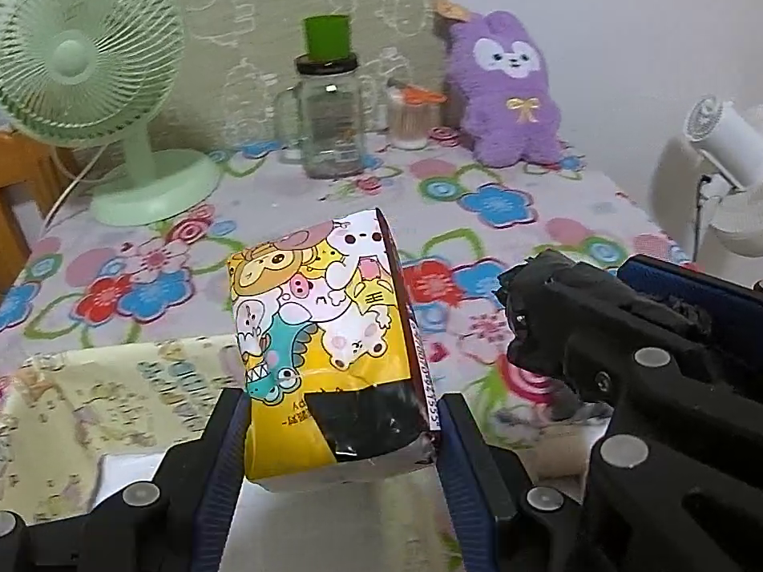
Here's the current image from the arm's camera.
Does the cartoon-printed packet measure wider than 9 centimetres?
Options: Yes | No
No
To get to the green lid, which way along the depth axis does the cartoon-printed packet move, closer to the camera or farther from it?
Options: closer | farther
farther
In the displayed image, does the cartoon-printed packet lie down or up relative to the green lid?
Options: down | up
down
